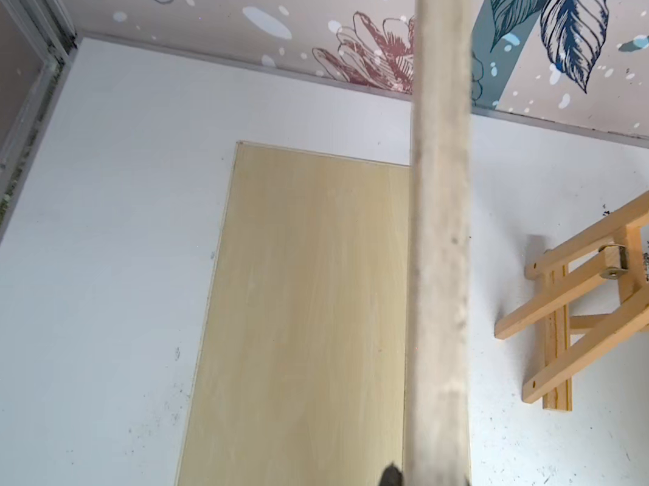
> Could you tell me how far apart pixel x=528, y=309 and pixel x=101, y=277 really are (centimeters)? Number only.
46.0
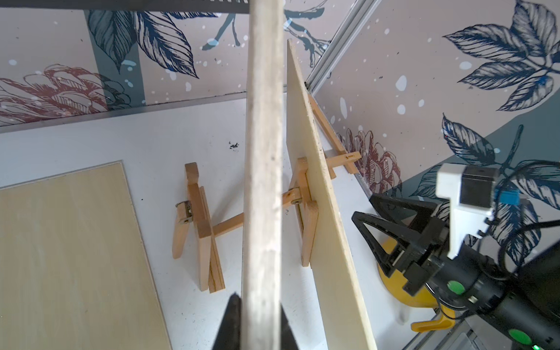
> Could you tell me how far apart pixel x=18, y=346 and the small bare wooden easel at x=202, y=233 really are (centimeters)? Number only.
33.8
